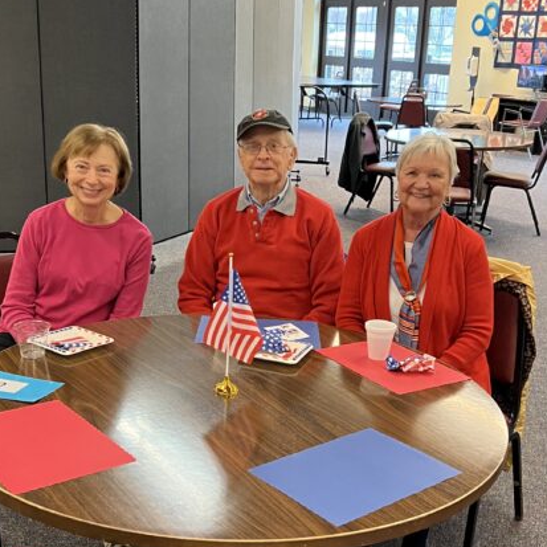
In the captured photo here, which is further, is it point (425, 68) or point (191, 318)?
point (425, 68)

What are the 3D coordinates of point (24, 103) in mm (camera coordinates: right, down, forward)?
(-1671, -1134, 5001)

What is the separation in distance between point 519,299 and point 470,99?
10.9 m

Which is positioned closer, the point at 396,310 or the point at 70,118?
the point at 396,310

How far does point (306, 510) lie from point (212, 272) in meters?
1.39

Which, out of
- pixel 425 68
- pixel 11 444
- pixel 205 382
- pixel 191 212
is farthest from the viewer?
pixel 425 68

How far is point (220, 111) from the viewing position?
6198mm

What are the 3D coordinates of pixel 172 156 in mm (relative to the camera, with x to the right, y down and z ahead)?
(-768, -885, 5662)

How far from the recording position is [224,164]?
6400 mm

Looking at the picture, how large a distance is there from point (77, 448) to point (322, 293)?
1237 mm

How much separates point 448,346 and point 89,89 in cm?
369

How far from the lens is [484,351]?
2.13 m

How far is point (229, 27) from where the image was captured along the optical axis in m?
6.12

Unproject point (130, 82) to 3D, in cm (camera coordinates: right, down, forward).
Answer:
(-98, -130, 511)

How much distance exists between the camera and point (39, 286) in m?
2.34

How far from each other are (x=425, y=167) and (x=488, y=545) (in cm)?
120

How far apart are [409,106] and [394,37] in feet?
19.5

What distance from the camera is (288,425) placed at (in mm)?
1473

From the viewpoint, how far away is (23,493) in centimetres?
120

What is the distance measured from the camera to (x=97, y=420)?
1.47 m

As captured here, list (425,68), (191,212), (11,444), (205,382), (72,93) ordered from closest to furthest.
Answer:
(11,444) < (205,382) < (72,93) < (191,212) < (425,68)

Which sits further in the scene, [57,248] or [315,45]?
[315,45]

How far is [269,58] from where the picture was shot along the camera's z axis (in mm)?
6884
